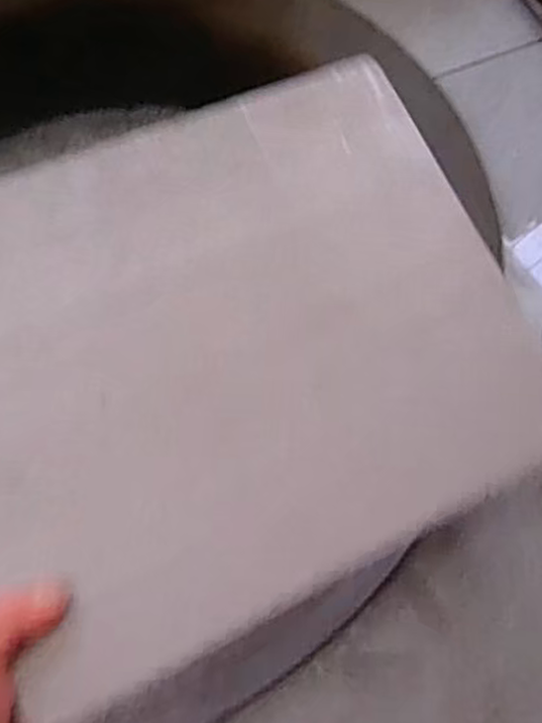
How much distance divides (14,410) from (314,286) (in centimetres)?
17.2

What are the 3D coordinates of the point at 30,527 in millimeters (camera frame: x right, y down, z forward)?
(-115, 77, 390)

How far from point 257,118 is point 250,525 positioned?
245 mm

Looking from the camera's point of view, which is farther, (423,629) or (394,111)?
(423,629)

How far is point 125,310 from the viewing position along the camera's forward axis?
1.374ft

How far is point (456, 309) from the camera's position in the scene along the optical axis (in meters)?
0.423

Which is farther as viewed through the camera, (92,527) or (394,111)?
(394,111)

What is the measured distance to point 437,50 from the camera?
2.227ft

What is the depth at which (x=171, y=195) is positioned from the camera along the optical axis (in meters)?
0.439

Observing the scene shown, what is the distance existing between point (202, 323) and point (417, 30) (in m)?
0.449

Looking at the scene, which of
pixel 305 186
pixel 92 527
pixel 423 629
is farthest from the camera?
pixel 423 629

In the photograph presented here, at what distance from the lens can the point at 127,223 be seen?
42.9cm

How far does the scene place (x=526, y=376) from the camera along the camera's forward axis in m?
0.416

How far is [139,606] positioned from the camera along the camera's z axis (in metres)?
0.393

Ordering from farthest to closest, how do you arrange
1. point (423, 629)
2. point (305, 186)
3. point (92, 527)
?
point (423, 629) > point (305, 186) > point (92, 527)

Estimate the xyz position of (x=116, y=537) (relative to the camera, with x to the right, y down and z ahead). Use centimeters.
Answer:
(-7.6, 8.5, 39.8)

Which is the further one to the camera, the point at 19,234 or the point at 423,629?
the point at 423,629

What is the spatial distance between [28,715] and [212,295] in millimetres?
215

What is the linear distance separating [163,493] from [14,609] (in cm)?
8.3

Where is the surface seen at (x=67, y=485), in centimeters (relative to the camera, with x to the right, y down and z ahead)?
(-10.1, 5.9, 39.8)

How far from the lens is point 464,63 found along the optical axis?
674mm

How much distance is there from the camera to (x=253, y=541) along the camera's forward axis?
0.410m

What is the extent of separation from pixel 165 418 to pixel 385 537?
13.4cm
